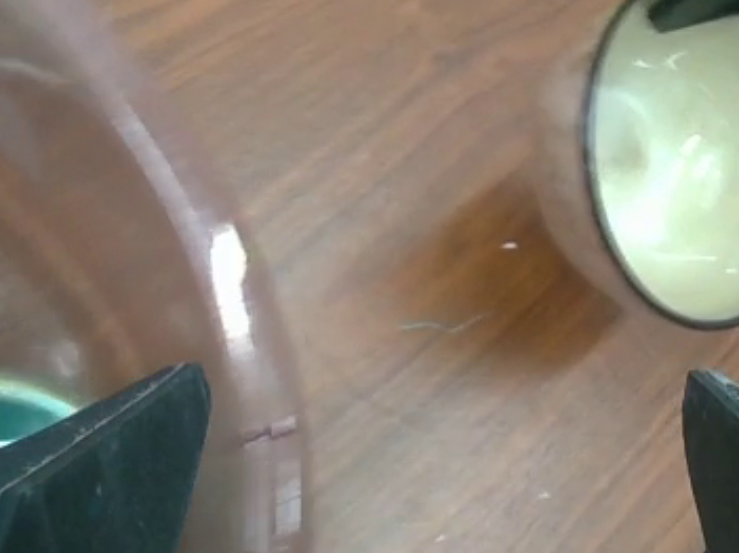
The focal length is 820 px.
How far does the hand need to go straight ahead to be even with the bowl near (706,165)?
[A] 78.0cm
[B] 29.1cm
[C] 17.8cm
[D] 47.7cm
C

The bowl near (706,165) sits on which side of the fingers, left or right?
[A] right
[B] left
A

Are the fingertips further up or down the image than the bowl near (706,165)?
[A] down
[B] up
A

